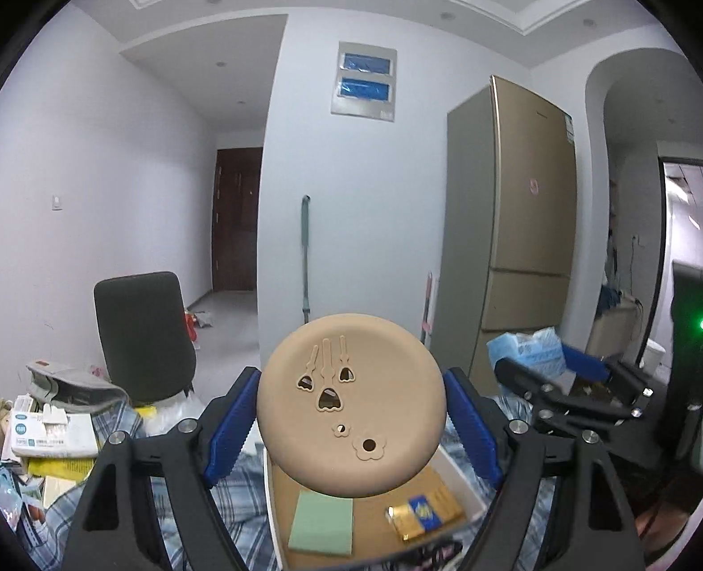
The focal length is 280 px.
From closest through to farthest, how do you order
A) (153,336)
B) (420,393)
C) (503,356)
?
(420,393)
(503,356)
(153,336)

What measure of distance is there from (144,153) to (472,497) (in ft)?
9.190

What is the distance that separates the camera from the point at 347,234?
1340 mm

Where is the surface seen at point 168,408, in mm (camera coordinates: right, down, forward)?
(-317, 209, 361)

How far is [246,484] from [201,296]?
372.3cm

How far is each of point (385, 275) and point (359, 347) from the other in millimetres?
1307

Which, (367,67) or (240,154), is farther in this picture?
(240,154)

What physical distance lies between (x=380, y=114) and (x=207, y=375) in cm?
206.2

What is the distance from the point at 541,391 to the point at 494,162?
1.043 metres

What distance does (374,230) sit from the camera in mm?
1354

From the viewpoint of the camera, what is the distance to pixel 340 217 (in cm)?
131.8

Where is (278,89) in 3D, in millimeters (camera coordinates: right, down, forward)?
(-375, -1022, 1119)

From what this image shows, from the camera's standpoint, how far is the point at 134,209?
5.558 ft

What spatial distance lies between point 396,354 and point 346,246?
125.8 centimetres

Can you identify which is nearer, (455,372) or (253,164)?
(455,372)

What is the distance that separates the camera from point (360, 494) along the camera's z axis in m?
0.080

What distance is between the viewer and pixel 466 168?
1108 mm

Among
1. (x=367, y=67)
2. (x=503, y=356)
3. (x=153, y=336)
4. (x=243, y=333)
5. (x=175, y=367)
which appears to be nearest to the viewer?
(x=503, y=356)

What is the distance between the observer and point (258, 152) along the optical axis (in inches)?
137.51

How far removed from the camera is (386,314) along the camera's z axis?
1.451 m

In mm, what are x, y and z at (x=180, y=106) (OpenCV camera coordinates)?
(-1825, -1939, 2035)

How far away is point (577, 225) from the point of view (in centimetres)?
110.0

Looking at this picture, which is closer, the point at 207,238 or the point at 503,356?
the point at 503,356
